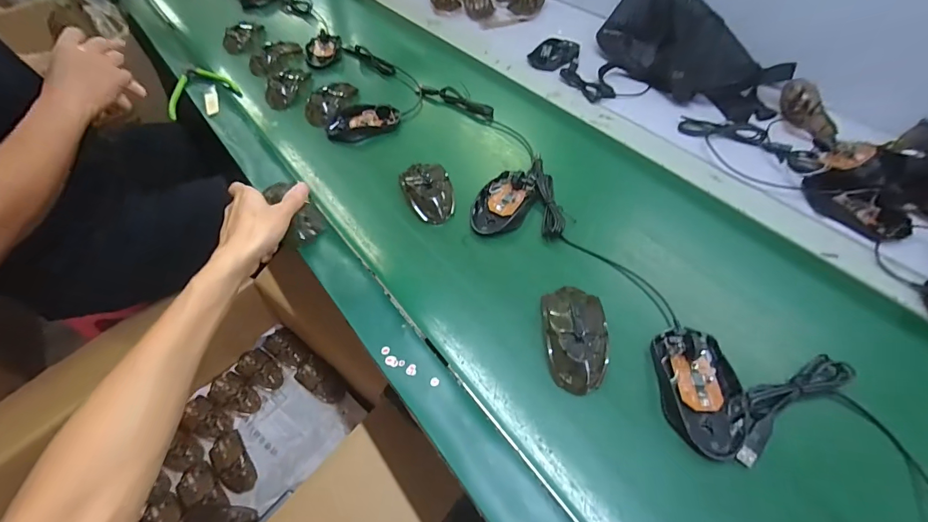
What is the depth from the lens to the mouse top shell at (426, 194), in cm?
53.6
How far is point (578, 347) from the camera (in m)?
0.386
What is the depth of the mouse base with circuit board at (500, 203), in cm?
52.2
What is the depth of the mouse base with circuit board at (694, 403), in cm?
36.5
